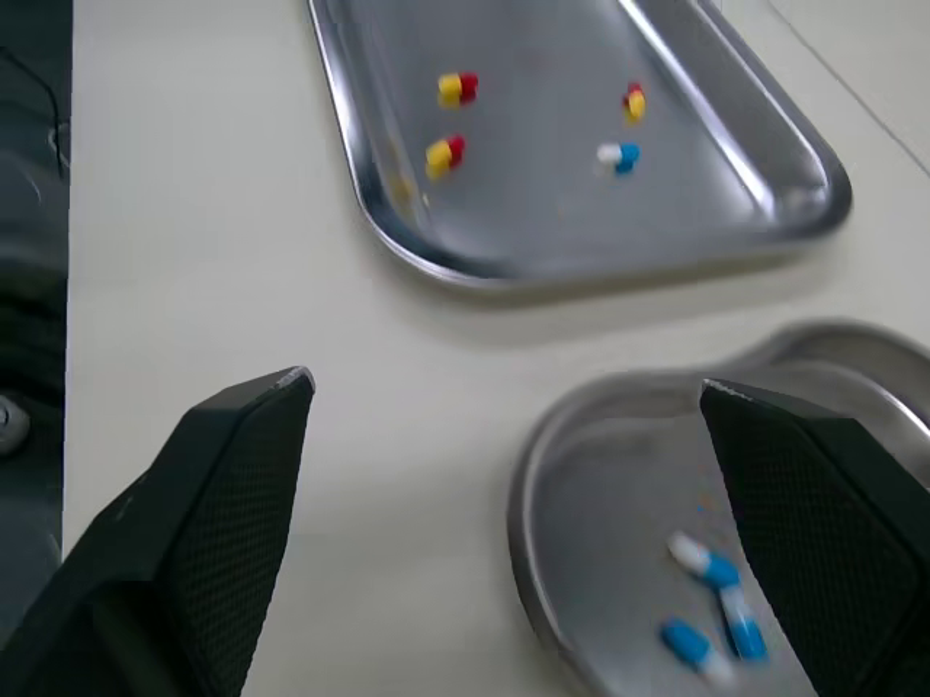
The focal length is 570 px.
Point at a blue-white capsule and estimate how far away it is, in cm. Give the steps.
Position in the image: (718, 572)
Edges: (668, 543), (737, 584)
Apparent span = sqrt((737 - 668)^2 + (584 - 543)^2) = 80 px
Real span: about 2.2 cm
Distance from the camera = focal length * real span / apparent span = 570 * 2.2 / 80 = 15.7 cm
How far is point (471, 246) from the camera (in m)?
0.212
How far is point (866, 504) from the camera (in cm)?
6.3
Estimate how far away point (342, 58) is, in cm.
23.4
